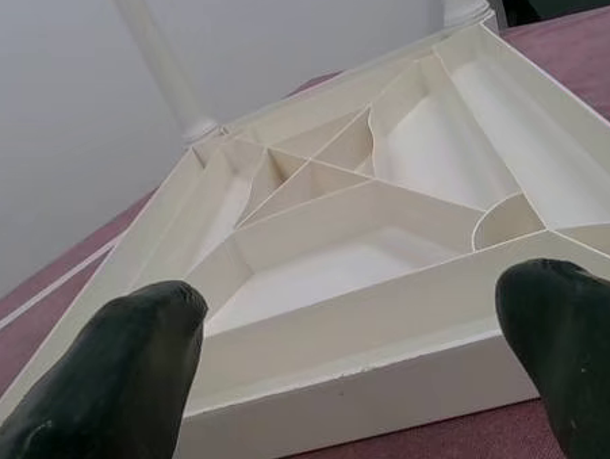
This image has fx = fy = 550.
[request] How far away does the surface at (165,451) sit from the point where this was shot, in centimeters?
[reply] Approx. 8.1 cm.
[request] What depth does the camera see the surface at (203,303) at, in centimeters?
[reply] Approx. 10.6 cm.
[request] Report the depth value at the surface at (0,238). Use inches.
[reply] Approx. 33.4 in.
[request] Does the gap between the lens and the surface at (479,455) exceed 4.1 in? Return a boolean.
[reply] True
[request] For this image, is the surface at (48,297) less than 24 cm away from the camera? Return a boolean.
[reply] False
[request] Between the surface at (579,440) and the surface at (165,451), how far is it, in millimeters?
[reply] Approx. 61 mm.
